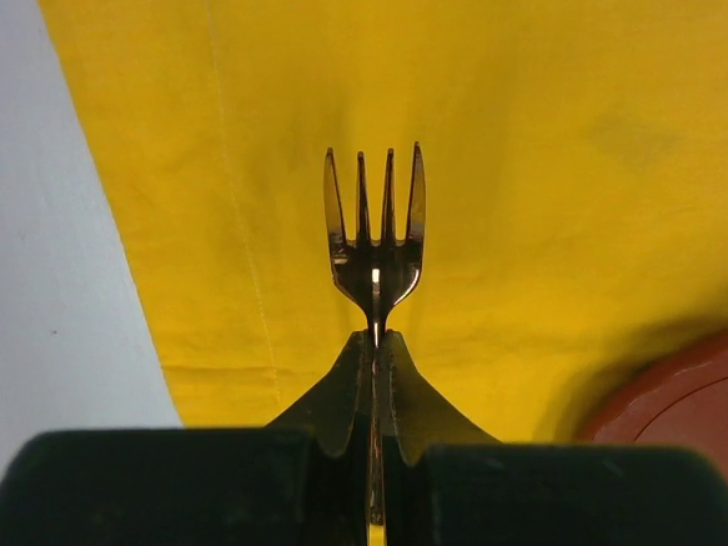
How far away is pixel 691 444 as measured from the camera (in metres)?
0.204

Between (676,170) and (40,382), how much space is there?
0.830 ft

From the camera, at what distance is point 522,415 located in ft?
0.666

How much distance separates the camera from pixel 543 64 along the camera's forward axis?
0.142m

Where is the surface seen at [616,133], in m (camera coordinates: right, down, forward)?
(0.079, -0.044, 0.150)

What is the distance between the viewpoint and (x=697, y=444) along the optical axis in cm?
20.4

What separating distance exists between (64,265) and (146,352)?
0.145 feet

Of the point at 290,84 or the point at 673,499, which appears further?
the point at 290,84

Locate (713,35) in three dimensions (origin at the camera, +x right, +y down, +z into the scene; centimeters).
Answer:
(10.0, -6.8, 13.7)

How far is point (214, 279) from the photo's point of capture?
0.579ft

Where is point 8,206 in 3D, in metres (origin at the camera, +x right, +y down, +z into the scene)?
(-0.121, -0.023, 0.167)

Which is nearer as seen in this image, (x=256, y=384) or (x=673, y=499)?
(x=673, y=499)

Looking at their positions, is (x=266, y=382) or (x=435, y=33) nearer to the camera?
(x=435, y=33)

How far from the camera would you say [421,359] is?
0.627ft

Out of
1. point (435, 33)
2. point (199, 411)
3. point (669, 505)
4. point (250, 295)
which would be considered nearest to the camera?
point (669, 505)

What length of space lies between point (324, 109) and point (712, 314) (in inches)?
6.29

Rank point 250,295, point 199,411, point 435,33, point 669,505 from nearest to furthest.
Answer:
1. point 669,505
2. point 435,33
3. point 250,295
4. point 199,411

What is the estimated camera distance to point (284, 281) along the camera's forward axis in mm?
176

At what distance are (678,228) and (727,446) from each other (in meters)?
0.111

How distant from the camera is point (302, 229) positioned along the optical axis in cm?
16.7

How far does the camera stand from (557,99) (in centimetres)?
14.6

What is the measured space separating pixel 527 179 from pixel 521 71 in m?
0.033

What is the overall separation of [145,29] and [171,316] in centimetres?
9.7
